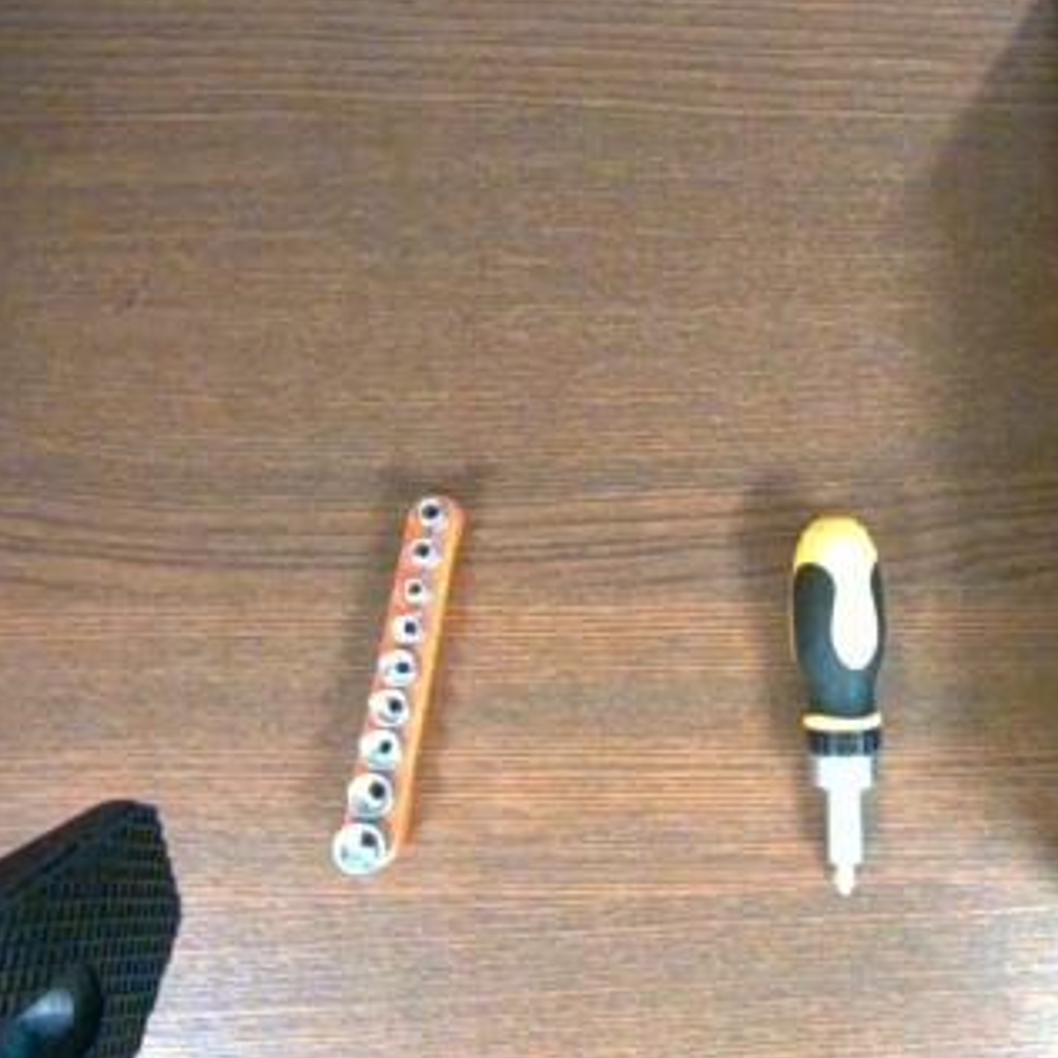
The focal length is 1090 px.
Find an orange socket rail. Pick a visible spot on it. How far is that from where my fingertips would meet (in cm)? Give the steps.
Where the fingertips would meet: pixel (682, 856), depth ≈ 9.5 cm
Orange socket rail: pixel (390, 751), depth ≈ 34.6 cm
Ahead = object depth − fingertip depth = 34.6 − 9.5 = 25.1 cm
Right of the fingertips ≈ -9.6 cm
Down from the fingertips ≈ 5.6 cm
Distance = √(ahead² + right² + down²) = √(25.1² + (-9.6)² + 5.6²) = 27.5 cm
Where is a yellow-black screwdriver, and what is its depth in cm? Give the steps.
Location: (835, 554)
Opposite edges: (840, 520), (840, 888)
Size in pixels = 888 − 520 = 368 px
Physical size ≈ 12.0 cm
Depth = focal length × physical size / size in pixels = 1090 × 12.0 / 368 = 35.5 cm
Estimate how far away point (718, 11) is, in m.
0.405
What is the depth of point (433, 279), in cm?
38.5
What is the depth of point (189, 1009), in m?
0.346
